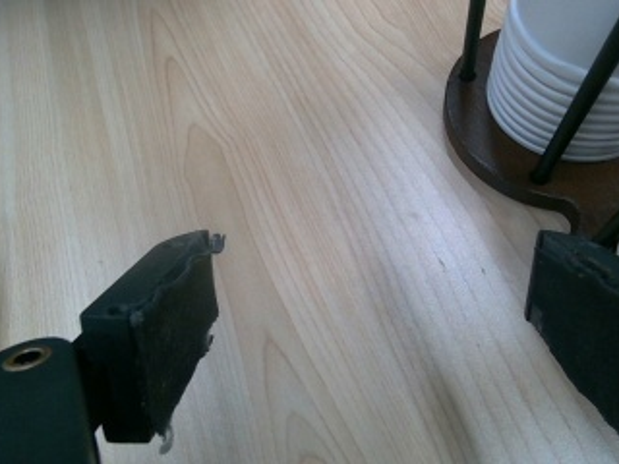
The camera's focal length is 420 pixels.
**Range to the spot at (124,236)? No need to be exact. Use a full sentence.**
From the lens, the spot at (124,236) is about 21 cm away.

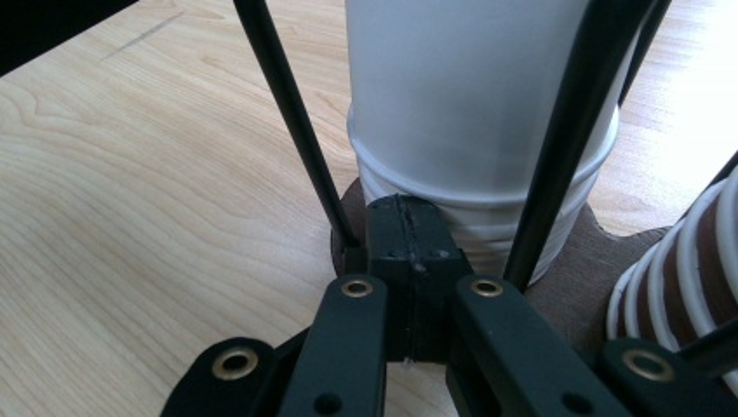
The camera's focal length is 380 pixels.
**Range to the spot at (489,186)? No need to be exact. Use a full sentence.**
From the lens, the spot at (489,186) is about 8 cm away.

